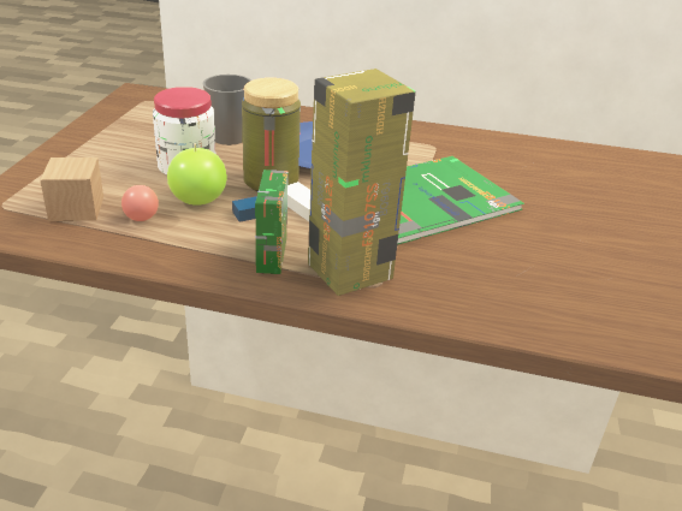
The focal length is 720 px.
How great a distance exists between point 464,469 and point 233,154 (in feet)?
3.426

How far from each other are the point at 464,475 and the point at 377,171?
1.189 metres

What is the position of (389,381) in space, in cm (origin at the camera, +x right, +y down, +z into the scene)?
(11.3, 29.8, 170.1)

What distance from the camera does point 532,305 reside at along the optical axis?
0.755 m

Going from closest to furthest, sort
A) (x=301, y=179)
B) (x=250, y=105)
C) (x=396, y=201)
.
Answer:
(x=396, y=201)
(x=250, y=105)
(x=301, y=179)

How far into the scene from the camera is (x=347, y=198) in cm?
68.2

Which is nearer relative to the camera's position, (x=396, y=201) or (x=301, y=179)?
(x=396, y=201)

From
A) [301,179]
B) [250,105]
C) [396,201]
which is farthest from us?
[301,179]

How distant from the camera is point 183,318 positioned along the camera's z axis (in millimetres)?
2092

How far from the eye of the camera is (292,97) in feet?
2.809

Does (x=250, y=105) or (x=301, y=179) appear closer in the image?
(x=250, y=105)

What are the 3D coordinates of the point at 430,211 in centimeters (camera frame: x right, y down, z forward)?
(10.8, -5.4, 88.3)

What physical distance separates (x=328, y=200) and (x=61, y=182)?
325mm

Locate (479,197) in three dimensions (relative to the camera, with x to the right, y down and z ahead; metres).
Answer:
(0.174, -0.073, 0.917)

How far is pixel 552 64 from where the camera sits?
4.030ft

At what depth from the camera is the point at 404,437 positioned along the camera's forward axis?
176.9 centimetres

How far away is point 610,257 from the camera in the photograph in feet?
2.753

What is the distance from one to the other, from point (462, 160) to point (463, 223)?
0.603 feet

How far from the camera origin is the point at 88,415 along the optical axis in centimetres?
175.6

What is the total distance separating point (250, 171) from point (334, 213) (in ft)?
0.768

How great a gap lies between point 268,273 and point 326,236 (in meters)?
0.083

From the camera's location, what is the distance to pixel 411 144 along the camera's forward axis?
106.0 centimetres
